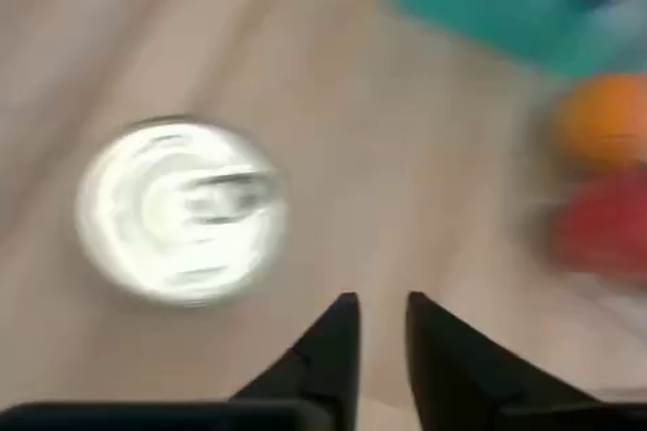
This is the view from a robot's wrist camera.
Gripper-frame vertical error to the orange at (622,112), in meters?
Move 0.030 m up.
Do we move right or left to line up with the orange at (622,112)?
I'm going with right.
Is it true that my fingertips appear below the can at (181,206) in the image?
Yes.
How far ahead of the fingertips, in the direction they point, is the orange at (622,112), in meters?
About 0.220 m.
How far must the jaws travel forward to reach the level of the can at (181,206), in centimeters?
11.2 cm more.
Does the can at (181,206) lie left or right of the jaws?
Left.
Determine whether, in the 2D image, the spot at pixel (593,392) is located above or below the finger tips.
In the 2D image, the spot at pixel (593,392) is below the finger tips.
